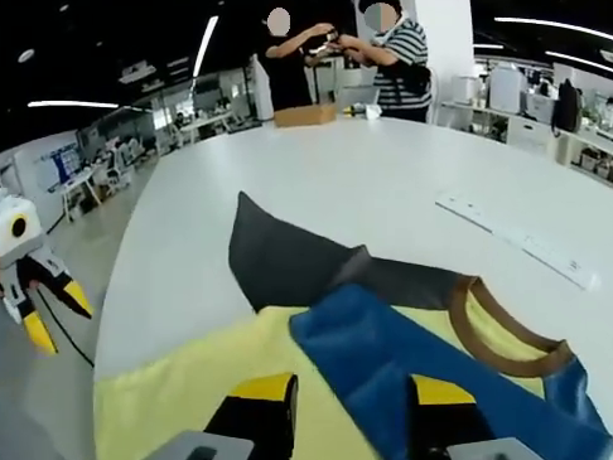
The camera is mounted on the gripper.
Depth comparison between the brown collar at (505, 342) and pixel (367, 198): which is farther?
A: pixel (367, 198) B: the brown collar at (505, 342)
A
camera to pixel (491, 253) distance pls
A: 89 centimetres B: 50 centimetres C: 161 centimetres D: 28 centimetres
D
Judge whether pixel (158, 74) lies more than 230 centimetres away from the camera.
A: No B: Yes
B
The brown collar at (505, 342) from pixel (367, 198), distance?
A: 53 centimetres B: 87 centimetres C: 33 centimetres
C
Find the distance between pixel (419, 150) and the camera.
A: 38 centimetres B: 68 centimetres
B
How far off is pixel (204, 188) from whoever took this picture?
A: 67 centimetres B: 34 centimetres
A
